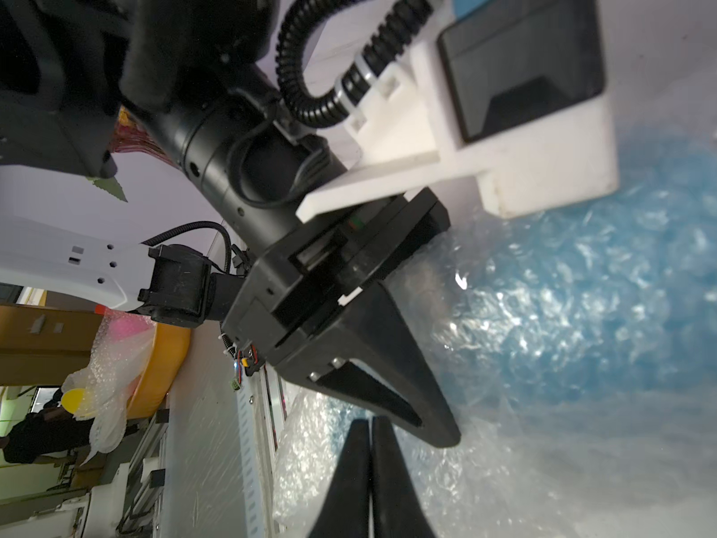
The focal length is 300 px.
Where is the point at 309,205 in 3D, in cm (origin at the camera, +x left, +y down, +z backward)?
(1.6, -2.0, -10.2)

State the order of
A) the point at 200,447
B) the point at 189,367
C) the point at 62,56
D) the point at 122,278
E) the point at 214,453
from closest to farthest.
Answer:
the point at 62,56
the point at 122,278
the point at 214,453
the point at 200,447
the point at 189,367

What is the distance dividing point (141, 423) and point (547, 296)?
1009 millimetres

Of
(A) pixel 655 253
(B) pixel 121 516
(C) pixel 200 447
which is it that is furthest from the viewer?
(B) pixel 121 516

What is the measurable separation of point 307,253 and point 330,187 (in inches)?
0.86

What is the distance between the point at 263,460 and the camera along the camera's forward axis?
1.153ft

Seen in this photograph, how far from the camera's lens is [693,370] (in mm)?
66

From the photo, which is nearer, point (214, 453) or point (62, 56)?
point (62, 56)

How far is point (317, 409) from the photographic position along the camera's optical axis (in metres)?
0.16

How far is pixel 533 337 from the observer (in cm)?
8.6

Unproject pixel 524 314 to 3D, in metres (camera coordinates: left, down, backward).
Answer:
(-0.049, 0.012, -0.088)

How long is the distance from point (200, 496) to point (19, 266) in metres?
0.39

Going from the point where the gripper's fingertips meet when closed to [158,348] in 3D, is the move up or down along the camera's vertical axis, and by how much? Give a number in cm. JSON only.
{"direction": "down", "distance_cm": 10.7}

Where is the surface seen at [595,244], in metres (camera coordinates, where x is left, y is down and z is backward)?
(-0.060, -0.006, -0.074)

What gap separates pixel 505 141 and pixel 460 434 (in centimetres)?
10.6

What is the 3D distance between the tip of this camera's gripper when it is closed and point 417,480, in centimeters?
6.9

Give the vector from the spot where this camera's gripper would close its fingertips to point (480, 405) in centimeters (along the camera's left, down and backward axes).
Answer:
(-4.0, -0.4, -1.1)

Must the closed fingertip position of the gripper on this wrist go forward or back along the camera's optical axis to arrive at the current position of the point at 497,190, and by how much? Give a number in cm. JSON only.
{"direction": "back", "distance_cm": 2.0}

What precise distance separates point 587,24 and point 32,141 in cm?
17.9

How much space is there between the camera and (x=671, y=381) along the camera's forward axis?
2.69 inches

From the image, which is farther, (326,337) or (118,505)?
(118,505)

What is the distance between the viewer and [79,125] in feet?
0.39

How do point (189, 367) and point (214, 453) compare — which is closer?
point (214, 453)

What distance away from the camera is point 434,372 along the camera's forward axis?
4.53 inches

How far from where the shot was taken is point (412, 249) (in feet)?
0.43

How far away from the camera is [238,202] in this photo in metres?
0.12
